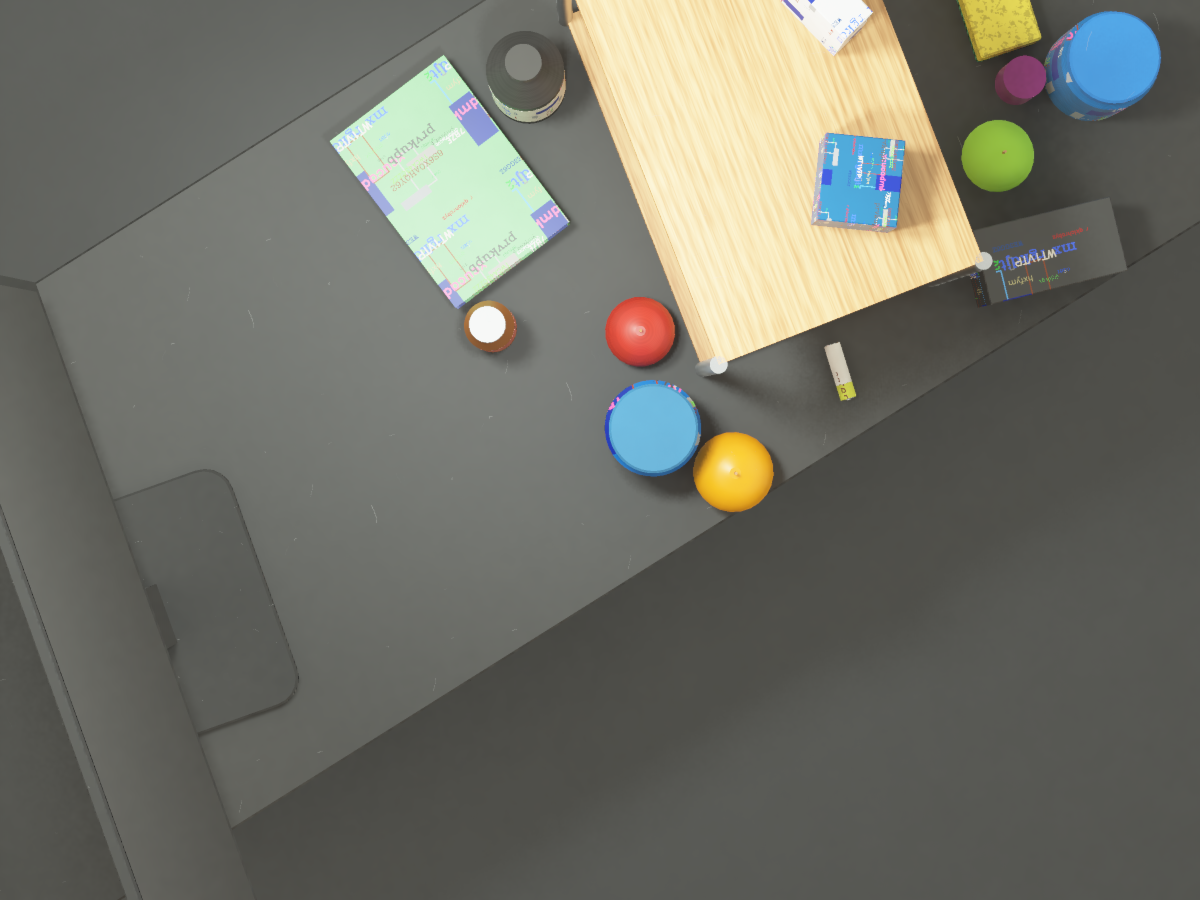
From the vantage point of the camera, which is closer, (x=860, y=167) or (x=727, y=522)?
(x=860, y=167)

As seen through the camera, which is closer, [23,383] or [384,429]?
[23,383]

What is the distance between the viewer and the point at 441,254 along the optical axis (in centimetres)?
206.3

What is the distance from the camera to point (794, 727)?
2.782 m

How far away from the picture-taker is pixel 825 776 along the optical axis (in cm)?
278.3

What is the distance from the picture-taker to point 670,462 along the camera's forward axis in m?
1.996

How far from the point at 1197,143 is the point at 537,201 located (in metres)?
0.584

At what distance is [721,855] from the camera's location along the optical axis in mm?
2785

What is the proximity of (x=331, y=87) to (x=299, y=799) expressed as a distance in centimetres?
83.1

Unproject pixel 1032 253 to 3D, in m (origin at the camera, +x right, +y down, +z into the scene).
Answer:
(0.368, -0.167, 2.025)

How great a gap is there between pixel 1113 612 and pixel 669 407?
0.979m

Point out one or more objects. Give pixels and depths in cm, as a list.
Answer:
- monitor (132,624): 190.0 cm
- book (450,182): 206.2 cm

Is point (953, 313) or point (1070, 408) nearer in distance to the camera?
point (953, 313)

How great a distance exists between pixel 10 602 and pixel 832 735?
1.063m

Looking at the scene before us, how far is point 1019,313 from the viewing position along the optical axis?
209.9 centimetres

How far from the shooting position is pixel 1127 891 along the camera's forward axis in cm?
278.6

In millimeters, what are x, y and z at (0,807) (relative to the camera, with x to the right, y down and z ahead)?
(-531, 317, 2107)

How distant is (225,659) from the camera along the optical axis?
209.5 centimetres
